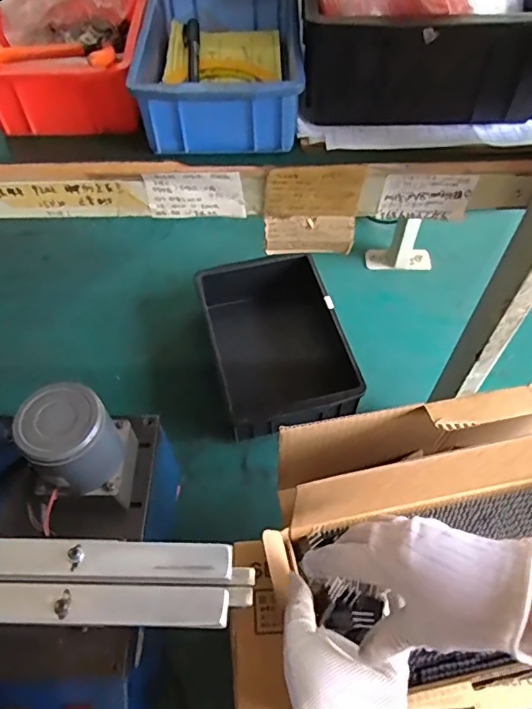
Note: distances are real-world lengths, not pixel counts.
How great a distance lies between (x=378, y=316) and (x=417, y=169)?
0.470 m

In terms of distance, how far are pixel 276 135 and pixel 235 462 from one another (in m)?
0.481

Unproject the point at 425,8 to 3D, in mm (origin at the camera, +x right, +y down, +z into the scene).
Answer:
(116, -251, 387)

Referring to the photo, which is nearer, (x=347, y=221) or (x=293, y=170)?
(x=293, y=170)

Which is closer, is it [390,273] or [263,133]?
[263,133]

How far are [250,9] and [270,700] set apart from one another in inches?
25.26

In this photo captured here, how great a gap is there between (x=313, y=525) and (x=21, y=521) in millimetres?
284

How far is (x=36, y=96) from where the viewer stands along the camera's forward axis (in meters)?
0.434

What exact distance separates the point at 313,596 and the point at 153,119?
39.7 cm

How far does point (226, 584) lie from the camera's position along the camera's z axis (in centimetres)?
37.9

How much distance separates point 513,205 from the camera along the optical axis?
1.566 feet

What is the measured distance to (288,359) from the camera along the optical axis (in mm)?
894

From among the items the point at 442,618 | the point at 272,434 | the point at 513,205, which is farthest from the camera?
the point at 272,434

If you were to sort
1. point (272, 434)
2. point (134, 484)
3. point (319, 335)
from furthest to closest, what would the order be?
point (319, 335) > point (272, 434) > point (134, 484)

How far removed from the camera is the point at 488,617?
0.312 meters

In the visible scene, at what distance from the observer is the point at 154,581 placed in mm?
373

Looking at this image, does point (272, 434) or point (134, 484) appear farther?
point (272, 434)

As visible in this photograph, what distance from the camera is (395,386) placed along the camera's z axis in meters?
0.844

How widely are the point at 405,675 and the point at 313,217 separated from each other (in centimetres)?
38.6

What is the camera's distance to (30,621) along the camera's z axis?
361mm

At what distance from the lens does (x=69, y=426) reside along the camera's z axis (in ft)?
1.458

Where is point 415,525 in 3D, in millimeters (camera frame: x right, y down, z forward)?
(104, 119, 361)

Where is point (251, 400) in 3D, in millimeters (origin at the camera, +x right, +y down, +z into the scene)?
(-24, 80, 898)
